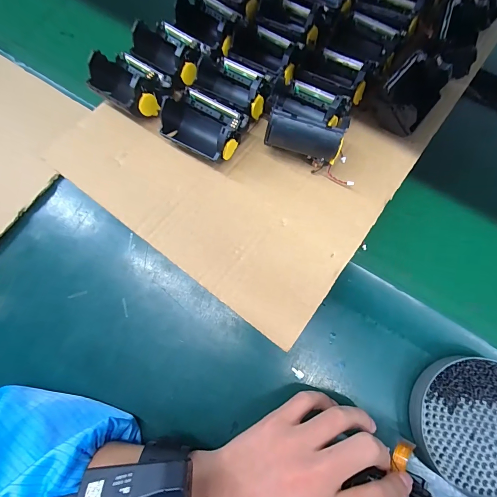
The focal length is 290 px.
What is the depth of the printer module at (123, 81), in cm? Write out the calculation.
Edge pixels: (88, 62), (169, 95)
True span ≈ 8.3 cm
Span in pixels = sqrt((169 - 88)^2 + (95 - 62)^2) = 87 px
Distance from the camera = focal length * true span / span in pixels = 290 * 8.3 / 87 = 27.7 cm
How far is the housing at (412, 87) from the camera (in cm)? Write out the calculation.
Edge pixels: (440, 56), (392, 114)
True span ≈ 7.6 cm
Span in pixels = sqrt((440 - 392)^2 + (114 - 56)^2) = 75 px
Distance from the camera = focal length * true span / span in pixels = 290 * 7.6 / 75 = 29.4 cm
